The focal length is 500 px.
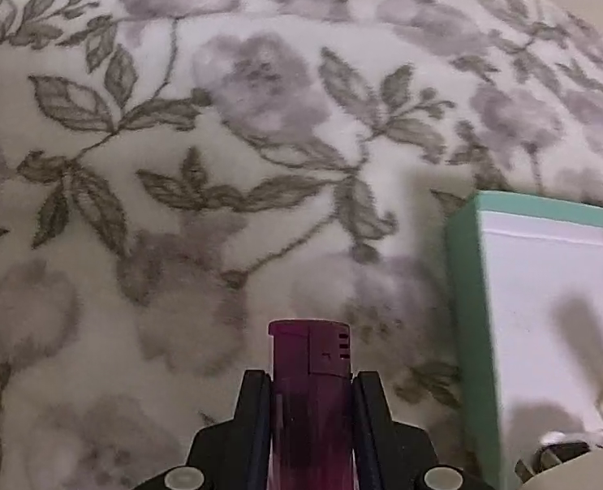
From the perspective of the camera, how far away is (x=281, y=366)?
0.118 metres

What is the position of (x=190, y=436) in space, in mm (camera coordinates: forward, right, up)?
(172, -41, -70)

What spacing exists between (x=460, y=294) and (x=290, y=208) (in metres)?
0.083

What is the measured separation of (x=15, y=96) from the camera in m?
0.208

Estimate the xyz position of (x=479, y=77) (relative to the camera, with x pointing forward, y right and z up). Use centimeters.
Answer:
(28.1, 10.8, 10.3)

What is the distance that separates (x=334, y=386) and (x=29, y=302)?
13.0cm

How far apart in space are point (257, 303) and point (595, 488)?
140 millimetres

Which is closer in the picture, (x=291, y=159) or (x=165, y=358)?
(x=165, y=358)

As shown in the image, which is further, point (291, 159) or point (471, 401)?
point (291, 159)

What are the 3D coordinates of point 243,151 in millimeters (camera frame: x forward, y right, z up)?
(223, -26, 42)

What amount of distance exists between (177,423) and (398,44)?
23.4 cm

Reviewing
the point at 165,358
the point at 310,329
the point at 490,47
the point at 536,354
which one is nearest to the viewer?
the point at 310,329

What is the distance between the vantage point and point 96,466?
159 millimetres

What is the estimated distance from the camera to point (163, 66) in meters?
0.232

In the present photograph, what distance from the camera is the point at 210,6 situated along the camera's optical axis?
0.838ft

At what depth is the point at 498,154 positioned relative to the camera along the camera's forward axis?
10.23 inches

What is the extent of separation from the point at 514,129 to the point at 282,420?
0.761ft

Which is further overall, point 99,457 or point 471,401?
point 471,401

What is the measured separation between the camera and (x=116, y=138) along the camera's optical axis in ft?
0.693

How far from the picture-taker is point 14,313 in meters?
0.172

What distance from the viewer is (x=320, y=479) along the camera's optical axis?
10.9 cm

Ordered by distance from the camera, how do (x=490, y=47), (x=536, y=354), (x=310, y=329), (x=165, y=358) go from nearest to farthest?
(x=310, y=329) → (x=165, y=358) → (x=536, y=354) → (x=490, y=47)

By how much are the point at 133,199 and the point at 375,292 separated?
0.361 feet
